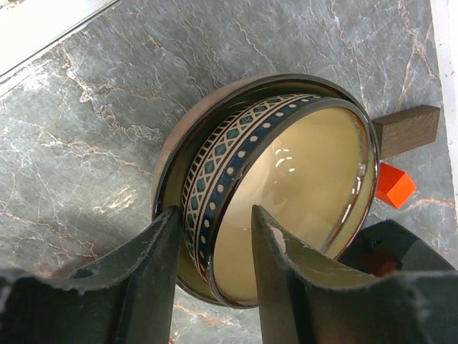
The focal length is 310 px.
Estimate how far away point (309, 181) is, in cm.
17.6
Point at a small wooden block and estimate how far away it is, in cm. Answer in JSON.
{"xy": [406, 128], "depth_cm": 24.3}
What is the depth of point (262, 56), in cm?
19.5
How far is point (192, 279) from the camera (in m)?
0.151
